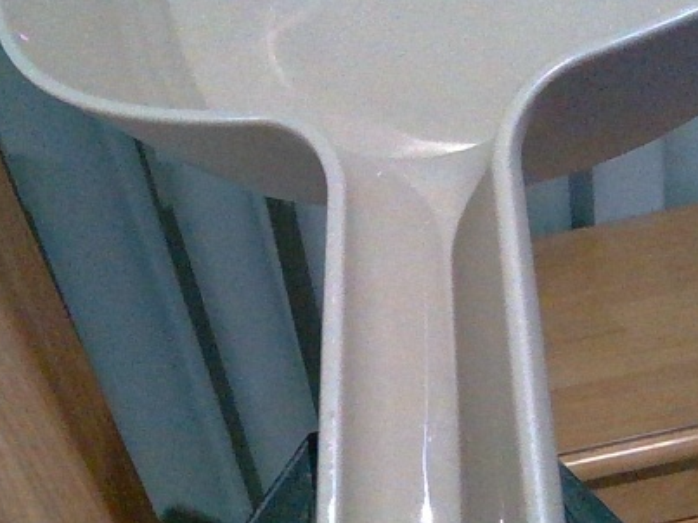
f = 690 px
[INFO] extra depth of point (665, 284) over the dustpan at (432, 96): 492 mm
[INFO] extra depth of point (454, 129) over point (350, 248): 80 mm
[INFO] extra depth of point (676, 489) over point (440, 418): 394 mm
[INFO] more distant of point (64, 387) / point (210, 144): point (64, 387)
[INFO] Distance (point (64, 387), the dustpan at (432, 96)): 333 mm
